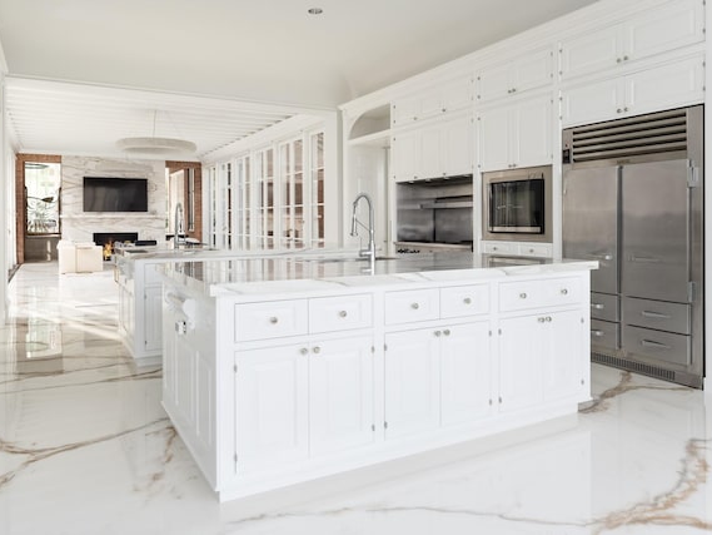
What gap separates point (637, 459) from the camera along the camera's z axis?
2.68 m

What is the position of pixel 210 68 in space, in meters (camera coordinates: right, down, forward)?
(-1.69, -2.32, 6.96)

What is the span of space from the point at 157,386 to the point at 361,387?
75.3 inches

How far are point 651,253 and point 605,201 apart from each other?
1.73 feet

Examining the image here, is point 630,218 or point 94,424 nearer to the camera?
point 94,424

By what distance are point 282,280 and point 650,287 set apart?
9.59 ft

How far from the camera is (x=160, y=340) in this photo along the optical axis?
4.58 meters

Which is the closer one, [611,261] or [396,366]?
[396,366]

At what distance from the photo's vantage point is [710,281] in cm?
377

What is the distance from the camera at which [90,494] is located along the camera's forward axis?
2.30 m

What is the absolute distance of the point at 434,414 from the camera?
2714mm

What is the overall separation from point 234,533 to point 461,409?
1.21 meters

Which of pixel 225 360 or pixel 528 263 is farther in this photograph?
pixel 528 263

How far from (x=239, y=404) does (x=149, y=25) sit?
491 centimetres

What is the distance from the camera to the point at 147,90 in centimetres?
674

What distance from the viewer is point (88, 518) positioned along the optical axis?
6.92 feet

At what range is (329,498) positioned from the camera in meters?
2.29

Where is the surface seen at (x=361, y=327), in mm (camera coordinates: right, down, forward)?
(20, 249, 2487)

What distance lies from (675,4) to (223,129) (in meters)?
8.40

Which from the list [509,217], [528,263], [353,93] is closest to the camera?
[528,263]

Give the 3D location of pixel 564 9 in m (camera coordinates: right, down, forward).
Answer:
(1.77, -2.19, 5.13)

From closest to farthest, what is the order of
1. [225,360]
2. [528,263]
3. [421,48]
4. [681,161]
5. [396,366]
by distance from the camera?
1. [225,360]
2. [396,366]
3. [528,263]
4. [681,161]
5. [421,48]

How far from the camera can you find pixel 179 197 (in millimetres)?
16820
